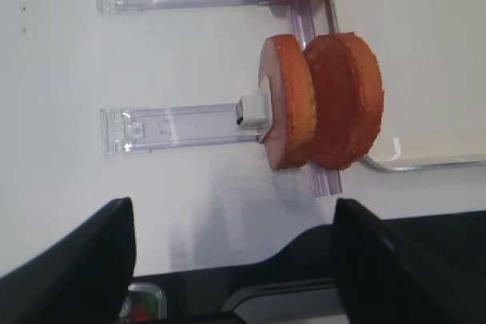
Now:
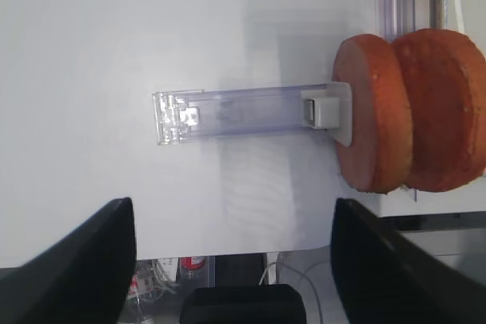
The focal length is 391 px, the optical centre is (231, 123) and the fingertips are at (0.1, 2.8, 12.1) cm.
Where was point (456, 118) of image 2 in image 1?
[348, 82]
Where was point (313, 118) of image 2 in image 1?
[242, 115]
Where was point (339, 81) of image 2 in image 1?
[261, 83]
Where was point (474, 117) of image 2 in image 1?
[359, 74]
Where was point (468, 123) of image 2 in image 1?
[357, 81]
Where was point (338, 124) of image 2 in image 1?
[263, 117]
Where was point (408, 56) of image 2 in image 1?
[312, 59]
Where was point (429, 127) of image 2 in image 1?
[331, 104]
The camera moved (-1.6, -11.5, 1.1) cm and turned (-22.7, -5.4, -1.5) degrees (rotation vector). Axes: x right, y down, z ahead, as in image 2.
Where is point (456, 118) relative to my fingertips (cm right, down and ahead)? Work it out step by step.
Match in image 1: (348, 82)
Lens distortion: small
With the camera's turn undone = (348, 82) rotated by (22.7, 5.4, 1.5) degrees = (412, -92)
Shift in y = -92 − 118 = -210 px
Pixels from centre = -92 − 123 = -215 px
Depth = (focal length × move down − pixels from centre × move ahead) / shift = (391 × (-11.5) − (-215) × 1.1) / (-210) = (-4496.5 − (-236.5)) / (-210) = -4260 / (-210) = 20.3 cm
Right of the camera = (x − centre x) × depth / focal length = (456 − 231) × 20.3 / 391 = 11.7 cm
Down from the camera = (y − centre y) × depth / focal length = (118 − 123) × 20.3 / 391 = -0.3 cm
Offset = (right, down, depth) − fingertips = (11.7, -0.3, 20.3) − (0.1, 2.8, 12.1) = (11.6, -3.1, 8.2) cm
Between the fingers? no
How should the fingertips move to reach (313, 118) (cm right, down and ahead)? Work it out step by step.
Match in image 1: (242, 115)
Lens distortion: small
With the camera's turn undone = (242, 115) rotated by (22.7, 5.4, 1.5) degrees = (285, -50)
Shift in y = -50 − 118 = -168 px
Pixels from centre = -50 − 123 = -173 px
Depth = (focal length × move down − pixels from centre × move ahead) / shift = (391 × (-11.5) − (-173) × 1.1) / (-168) = (-4496.5 − (-190.3)) / (-168) = -4306.2 / (-168) = 25.6 cm
Right of the camera = (x − centre x) × depth / focal length = (313 − 231) × 25.6 / 391 = 5.4 cm
Down from the camera = (y − centre y) × depth / focal length = (118 − 123) × 25.6 / 391 = -0.3 cm
Offset = (right, down, depth) − fingertips = (5.4, -0.3, 25.6) − (0.1, 2.8, 12.1) = (5.3, -3.1, 13.5) cm
Between the fingers? no
